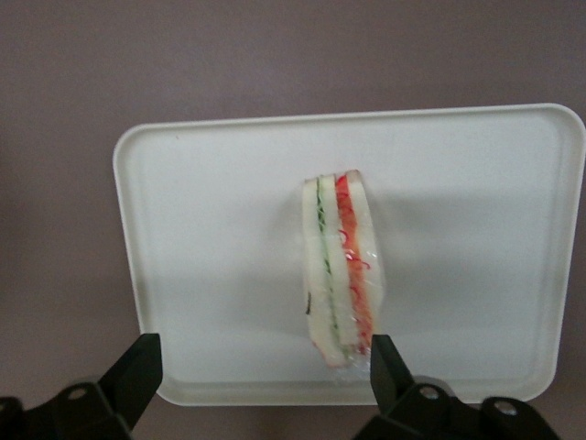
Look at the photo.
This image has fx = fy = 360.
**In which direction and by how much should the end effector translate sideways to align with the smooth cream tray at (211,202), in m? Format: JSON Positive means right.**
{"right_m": -0.06}

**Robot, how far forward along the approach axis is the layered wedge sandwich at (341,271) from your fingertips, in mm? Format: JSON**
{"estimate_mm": 97}

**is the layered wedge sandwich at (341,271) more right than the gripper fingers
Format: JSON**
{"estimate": true}

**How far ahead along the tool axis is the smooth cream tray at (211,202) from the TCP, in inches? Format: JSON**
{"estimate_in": 6}

